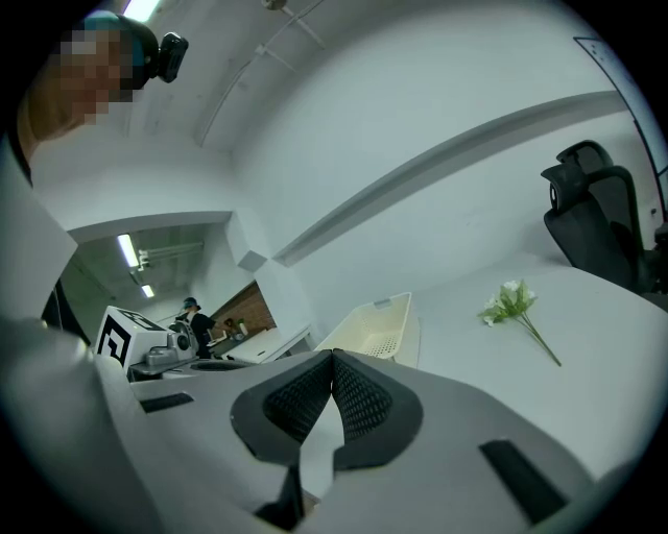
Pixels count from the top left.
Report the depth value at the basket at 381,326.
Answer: 62.3cm.
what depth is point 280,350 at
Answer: 106.2cm.
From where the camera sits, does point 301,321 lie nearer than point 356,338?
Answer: No.
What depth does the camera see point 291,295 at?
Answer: 156.2cm.
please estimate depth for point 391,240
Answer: 106.4cm.
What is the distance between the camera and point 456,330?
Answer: 40.4cm.
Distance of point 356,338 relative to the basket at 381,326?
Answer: 12.0cm.
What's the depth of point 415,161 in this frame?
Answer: 79.2cm.
